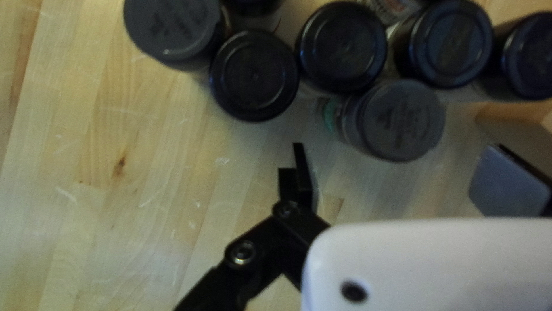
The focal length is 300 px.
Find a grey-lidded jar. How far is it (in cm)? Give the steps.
Position in the image: (402, 121)
Edge pixels: (342, 102), (442, 133)
Size in pixels = sqrt((442 - 342)^2 + (133 - 102)^2) = 105 px
Actual size ≈ 5.2 cm
Distance = focal length * actual size / size in pixels = 300 * 5.2 / 105 = 14.9 cm
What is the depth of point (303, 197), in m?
0.110
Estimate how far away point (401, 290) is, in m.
0.064
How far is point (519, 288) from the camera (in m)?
0.064
